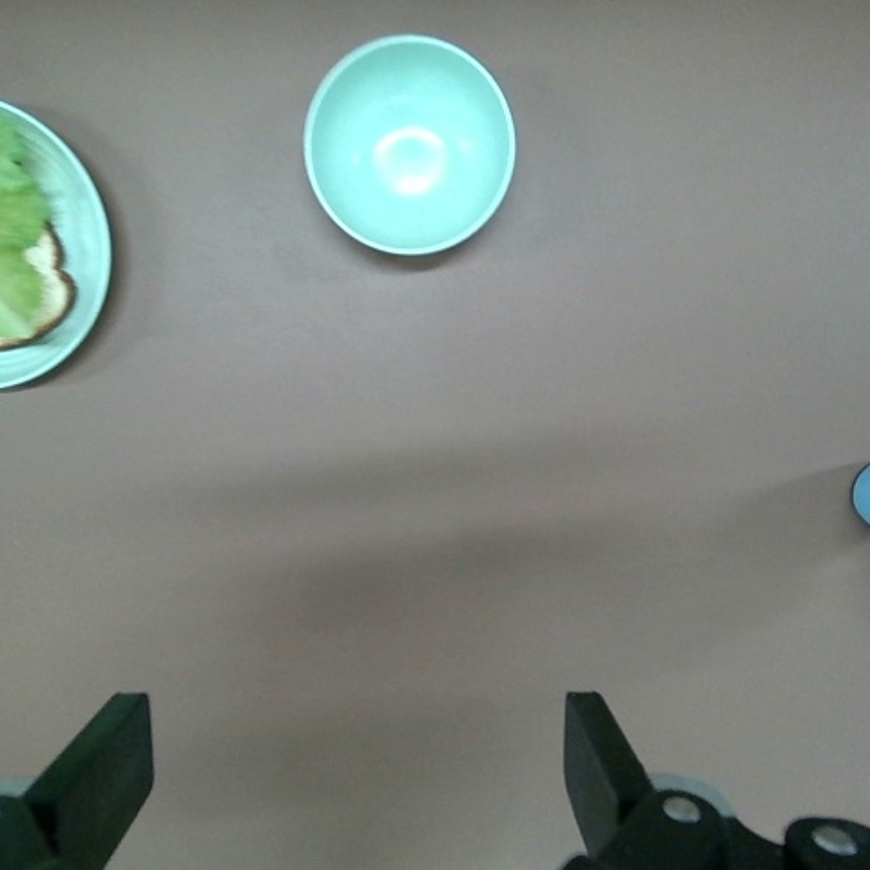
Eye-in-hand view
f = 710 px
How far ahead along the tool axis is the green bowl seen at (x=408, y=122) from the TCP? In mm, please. I'd say 338mm.
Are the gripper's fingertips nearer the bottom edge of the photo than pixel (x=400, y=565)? Yes.
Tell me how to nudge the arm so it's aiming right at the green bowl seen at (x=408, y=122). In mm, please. Slide 13mm to the right and 253mm up.
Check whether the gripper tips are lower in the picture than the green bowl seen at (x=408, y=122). Yes.
